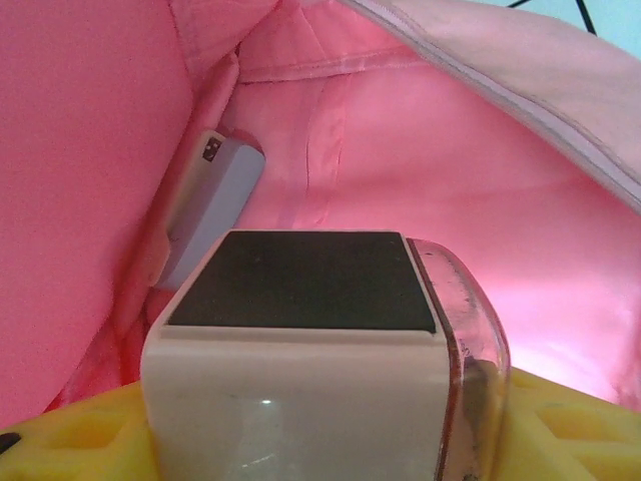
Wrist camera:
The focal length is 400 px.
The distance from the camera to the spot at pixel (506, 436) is 7.2cm.
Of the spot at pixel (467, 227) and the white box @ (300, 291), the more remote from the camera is the spot at pixel (467, 227).
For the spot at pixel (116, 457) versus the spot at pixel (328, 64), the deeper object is the spot at pixel (328, 64).
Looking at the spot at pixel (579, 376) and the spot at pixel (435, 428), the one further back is the spot at pixel (579, 376).
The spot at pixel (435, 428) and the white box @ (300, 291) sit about 3.1cm from each other.
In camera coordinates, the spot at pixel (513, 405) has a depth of 7.1cm.
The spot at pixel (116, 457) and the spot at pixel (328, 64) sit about 27.3cm from each other.
